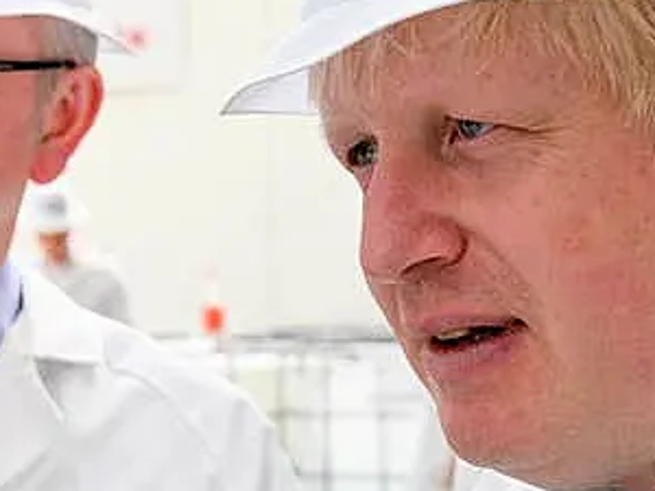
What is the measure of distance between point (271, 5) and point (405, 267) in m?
4.25

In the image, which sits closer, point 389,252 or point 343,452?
point 389,252

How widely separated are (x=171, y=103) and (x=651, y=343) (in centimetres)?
442

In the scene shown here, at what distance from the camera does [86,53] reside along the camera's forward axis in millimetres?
1595

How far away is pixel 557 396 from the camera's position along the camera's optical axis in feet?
3.02

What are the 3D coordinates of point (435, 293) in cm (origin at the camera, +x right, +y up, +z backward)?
(6, -3, -92)

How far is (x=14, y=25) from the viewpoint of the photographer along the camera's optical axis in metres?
1.51

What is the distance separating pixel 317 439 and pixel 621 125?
2197 millimetres

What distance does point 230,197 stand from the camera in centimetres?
525

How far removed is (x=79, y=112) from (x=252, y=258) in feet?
11.9

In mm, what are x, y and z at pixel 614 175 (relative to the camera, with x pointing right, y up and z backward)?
(158, 39, -905)

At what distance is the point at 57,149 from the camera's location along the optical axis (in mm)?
1586

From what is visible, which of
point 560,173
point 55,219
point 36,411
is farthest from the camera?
point 55,219

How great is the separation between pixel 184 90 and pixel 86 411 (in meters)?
3.81

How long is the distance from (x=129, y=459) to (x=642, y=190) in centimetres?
71

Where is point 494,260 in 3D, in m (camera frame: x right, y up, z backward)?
(0.09, -0.01, -0.91)

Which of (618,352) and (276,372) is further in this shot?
(276,372)

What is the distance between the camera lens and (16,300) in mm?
1555

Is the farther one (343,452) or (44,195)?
(44,195)

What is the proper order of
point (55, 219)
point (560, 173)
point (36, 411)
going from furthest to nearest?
point (55, 219), point (36, 411), point (560, 173)

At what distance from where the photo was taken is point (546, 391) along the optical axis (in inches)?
36.2

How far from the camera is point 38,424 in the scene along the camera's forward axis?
146 cm

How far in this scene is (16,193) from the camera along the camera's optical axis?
1.53 meters
